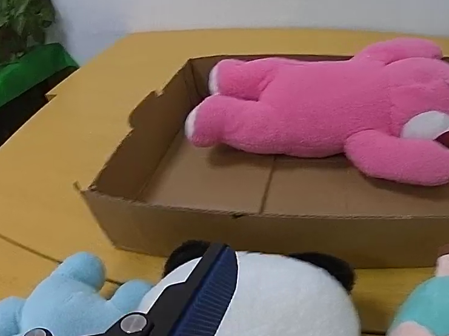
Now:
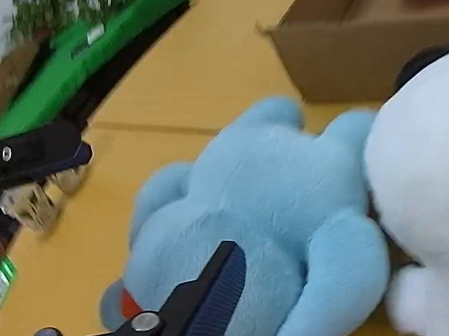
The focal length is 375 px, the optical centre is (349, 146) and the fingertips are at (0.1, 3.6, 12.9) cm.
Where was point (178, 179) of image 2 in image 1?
[15, 312]
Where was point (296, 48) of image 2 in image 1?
[103, 210]
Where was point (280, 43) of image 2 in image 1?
[91, 203]
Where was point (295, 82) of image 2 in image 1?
[105, 231]
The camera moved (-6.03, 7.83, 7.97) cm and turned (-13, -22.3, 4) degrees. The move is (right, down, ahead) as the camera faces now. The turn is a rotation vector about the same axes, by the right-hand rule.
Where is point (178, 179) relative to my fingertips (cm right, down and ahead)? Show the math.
Match in image 1: (15, 312)
Lens distortion: too large to triangulate
Depth by eye ≈ 23.2 cm
Right of the camera ≈ -11.4 cm
Down from the camera ≈ 2.2 cm
Offset = (right, down, depth) - fingertips = (-11.4, 2.2, 23.2) - (0.1, 3.6, 12.9) = (-11.5, -1.4, 10.3) cm
Between the fingers? no
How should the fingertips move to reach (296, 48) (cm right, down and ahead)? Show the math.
Match in image 1: (103, 210)
Lens distortion: too large to triangulate
Depth by eye ≈ 31.9 cm
Right of the camera ≈ -4.6 cm
Down from the camera ≈ -8.6 cm
Offset = (right, down, depth) - fingertips = (-4.6, -8.6, 31.9) - (0.1, 3.6, 12.9) = (-4.7, -12.2, 19.0) cm
Between the fingers? no
